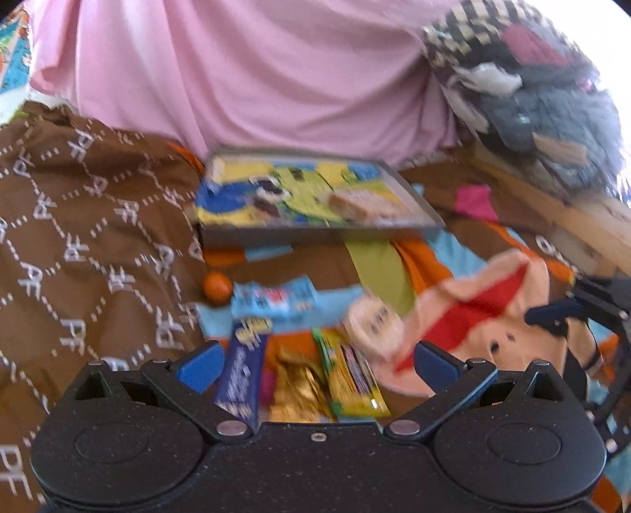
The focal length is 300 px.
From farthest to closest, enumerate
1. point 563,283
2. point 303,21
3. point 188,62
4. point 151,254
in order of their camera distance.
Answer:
point 303,21 > point 188,62 > point 563,283 > point 151,254

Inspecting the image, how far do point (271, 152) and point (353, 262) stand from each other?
29.3cm

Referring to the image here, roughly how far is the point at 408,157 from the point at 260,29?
1.429 feet

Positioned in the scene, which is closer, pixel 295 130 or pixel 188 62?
pixel 188 62

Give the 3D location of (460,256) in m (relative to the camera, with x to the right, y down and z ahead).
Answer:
(0.228, -0.026, 0.434)

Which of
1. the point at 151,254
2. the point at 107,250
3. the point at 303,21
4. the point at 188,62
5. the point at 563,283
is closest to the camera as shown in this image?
the point at 107,250

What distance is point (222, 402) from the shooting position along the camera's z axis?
207 mm

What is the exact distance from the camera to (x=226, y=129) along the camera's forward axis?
47.7cm

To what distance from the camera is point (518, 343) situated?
0.991 feet

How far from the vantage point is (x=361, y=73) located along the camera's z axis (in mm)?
525

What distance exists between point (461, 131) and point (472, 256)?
0.45 m

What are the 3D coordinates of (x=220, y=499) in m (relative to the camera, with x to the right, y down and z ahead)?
(-0.017, 0.040, 0.039)

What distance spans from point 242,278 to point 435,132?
0.59m

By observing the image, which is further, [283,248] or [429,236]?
[429,236]

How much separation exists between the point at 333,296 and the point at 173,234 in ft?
0.66

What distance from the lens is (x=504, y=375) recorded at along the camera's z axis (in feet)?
0.27

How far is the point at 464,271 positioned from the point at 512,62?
0.41 m

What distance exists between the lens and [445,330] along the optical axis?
35.3 centimetres

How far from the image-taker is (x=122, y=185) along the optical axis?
29.3 cm

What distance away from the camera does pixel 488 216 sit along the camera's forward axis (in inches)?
18.19

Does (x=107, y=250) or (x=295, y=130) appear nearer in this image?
(x=107, y=250)

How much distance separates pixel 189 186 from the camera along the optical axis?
1.192ft

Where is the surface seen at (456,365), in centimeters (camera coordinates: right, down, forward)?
(5.0, 3.4, 9.5)
